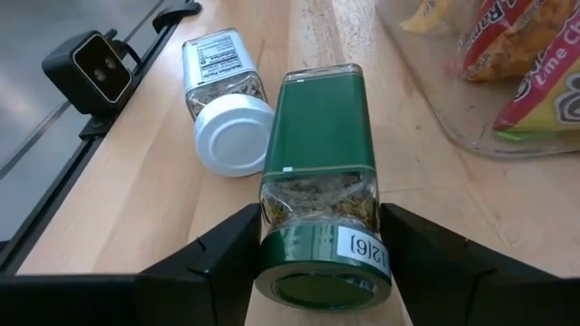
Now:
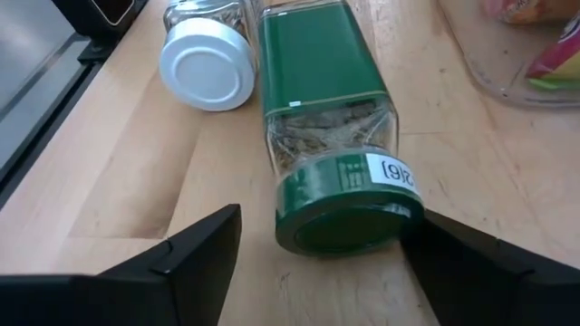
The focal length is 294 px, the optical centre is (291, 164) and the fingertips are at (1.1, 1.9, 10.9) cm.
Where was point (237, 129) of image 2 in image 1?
[251, 190]
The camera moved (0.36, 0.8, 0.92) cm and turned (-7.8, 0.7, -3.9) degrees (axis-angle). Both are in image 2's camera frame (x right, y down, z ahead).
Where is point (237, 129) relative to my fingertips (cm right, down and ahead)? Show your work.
In image 1: (251, 190)
Lens distortion: small
Without the rotation = (251, 190) rotated by (7.8, -0.7, 3.9) degrees = (247, 147)
Disparity in y = 147 - 129 = 18 px
Pixels from centre = 147 - 164 = -17 px
Depth = (focal length * move down - pixels from centre * move ahead) / disparity = (294 * 0.8 - (-17) * 0.92) / 18 = (235.2 - (-15.64)) / 18 = 250.84 / 18 = 13.9 cm
Right of the camera = (x - centre x) * depth / focal length = (237 - 291) * 13.9 / 294 = -2.6 cm
Down from the camera = (y - centre y) * depth / focal length = (129 - 164) * 13.9 / 294 = -1.7 cm
Offset = (right, down, depth) - fingertips = (-2.6, -1.7, 13.9) - (1.1, 1.9, 10.9) = (-3.7, -3.6, 3.0) cm
Between the fingers? no
